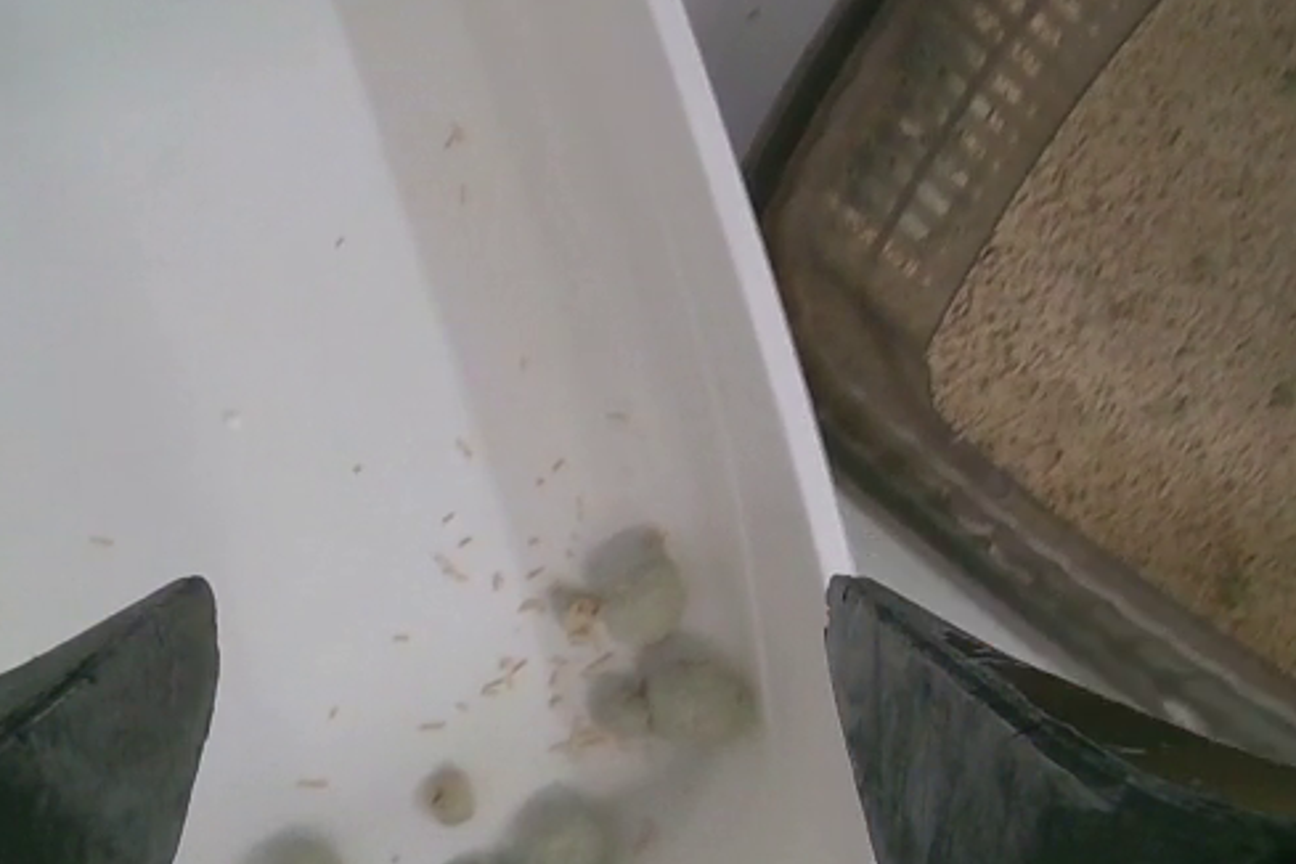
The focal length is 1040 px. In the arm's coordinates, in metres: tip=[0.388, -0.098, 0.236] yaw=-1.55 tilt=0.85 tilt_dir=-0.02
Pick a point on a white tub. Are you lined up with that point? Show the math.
White tub: at (247, 213)
Going straight down, the gripper lands at: (498, 512)
Gap right in the picture ≈ -0.086 m
Gap up in the picture ≈ 0.105 m
Picture right, in the arm's axes = (cos(yaw), sin(yaw)) = (cos(-1.55), sin(-1.55)) = (0.021, -1.000)
Picture up, in the arm's axes = (-sin(yaw), cos(yaw)) = (1.000, 0.021)
Move = gap right × picture right + gap up × picture up = -0.086 × (0.021, -1.000) + 0.105 × (1.000, 0.021) = (0.103, 0.088) m
Goal = tip + move = (0.388, -0.098) + (0.103, 0.088) = (0.491, -0.010) m
Distance to move = √(0.103² + 0.088²) = 0.135 m
Lined up (within 0.02 m)? 0.135 ≥ 0.02, so no
